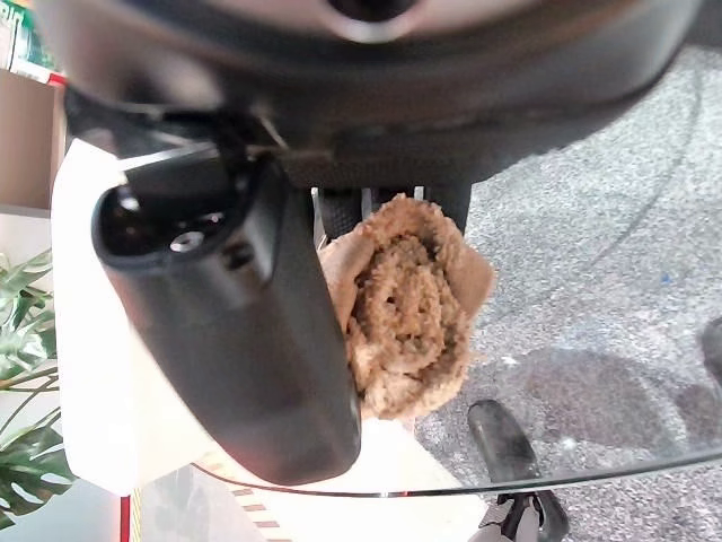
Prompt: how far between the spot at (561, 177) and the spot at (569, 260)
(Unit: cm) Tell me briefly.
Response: Roughly 13.4 centimetres in a straight line.

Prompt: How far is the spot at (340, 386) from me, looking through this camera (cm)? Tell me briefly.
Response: Looks like 8.2 centimetres.

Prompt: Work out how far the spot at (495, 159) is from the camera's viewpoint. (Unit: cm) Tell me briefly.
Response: I'd say 6.8 centimetres.

